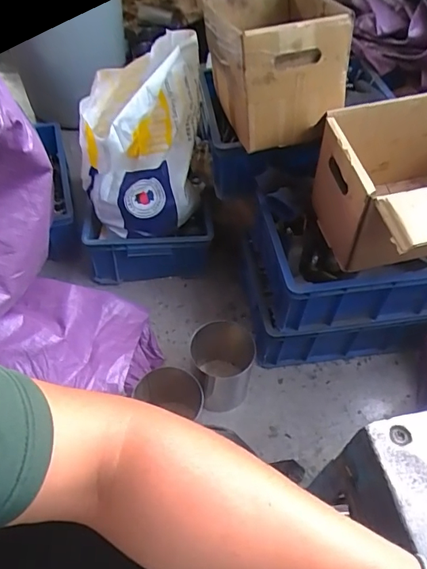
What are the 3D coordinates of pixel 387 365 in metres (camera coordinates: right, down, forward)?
(0.380, 0.177, 0.988)

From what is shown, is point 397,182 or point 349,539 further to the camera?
point 397,182

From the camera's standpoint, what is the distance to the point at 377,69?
0.948m

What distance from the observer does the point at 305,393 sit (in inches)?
37.10

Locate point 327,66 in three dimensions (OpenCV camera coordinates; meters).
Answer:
(0.186, -0.356, 0.735)

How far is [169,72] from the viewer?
0.857 meters

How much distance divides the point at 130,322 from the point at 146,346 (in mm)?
78

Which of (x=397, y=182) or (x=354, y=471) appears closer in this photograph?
(x=354, y=471)

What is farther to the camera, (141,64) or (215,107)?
(215,107)

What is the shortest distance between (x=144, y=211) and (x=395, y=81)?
605 millimetres

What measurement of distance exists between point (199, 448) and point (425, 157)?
2.304 feet

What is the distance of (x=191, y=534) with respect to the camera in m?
0.309

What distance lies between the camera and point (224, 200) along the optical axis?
40.20 inches

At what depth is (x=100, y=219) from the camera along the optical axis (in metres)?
1.012

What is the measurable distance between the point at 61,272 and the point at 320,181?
2.241ft

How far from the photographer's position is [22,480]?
27.8cm

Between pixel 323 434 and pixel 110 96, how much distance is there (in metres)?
0.777

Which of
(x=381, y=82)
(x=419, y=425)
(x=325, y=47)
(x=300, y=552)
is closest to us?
(x=300, y=552)

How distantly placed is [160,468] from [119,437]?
0.036m

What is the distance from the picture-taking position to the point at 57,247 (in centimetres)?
112.9

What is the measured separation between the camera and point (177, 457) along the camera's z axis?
32.3 cm

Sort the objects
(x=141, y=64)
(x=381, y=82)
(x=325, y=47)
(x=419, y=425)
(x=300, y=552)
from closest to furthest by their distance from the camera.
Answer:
(x=300, y=552)
(x=419, y=425)
(x=325, y=47)
(x=141, y=64)
(x=381, y=82)

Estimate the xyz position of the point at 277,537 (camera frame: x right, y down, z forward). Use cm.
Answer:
(4.4, 17.5, 31.0)
